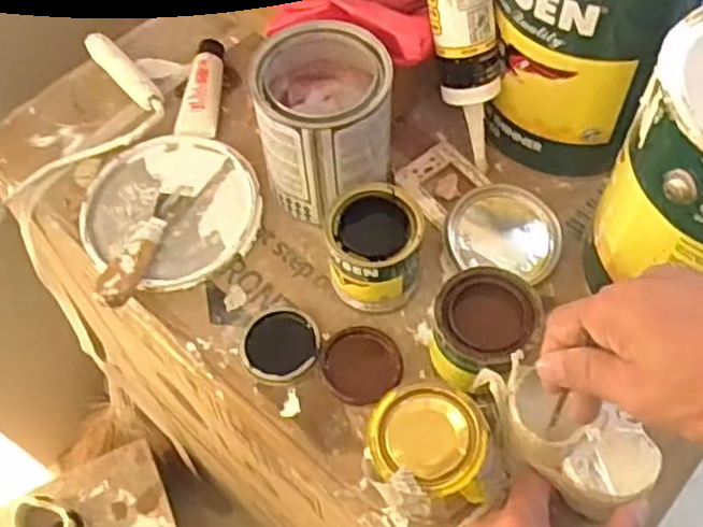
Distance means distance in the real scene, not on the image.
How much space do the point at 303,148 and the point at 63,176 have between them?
0.248m

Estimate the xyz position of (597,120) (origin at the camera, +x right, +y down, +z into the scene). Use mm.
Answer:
(195, -113, 595)

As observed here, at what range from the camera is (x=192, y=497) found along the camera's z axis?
1355 millimetres

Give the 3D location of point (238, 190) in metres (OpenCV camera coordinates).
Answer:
(-0.098, -0.063, 0.647)

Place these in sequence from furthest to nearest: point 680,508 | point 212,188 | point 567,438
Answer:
point 680,508
point 212,188
point 567,438

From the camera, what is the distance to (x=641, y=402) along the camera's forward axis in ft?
1.149

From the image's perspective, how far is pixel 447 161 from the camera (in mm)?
656

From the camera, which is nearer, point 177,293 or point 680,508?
point 177,293

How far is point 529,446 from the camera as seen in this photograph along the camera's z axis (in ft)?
1.530

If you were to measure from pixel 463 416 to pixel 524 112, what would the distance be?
275mm

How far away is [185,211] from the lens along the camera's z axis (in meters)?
0.638

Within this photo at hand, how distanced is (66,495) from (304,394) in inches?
30.40

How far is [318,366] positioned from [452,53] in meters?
0.258

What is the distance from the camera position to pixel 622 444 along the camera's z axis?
47.3 cm

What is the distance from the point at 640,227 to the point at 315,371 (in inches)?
9.95

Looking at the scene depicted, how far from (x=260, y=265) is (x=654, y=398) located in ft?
1.163

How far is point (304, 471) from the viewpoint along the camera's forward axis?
55.4 cm

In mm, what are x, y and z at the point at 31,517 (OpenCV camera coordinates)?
(-471, 375, 1108)

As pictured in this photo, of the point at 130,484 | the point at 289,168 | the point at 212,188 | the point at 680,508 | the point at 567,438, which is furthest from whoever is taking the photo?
the point at 680,508

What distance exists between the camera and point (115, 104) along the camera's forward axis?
0.704m

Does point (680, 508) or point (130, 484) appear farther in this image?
point (680, 508)

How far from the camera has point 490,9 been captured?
55.9 centimetres

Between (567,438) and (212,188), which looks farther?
(212,188)
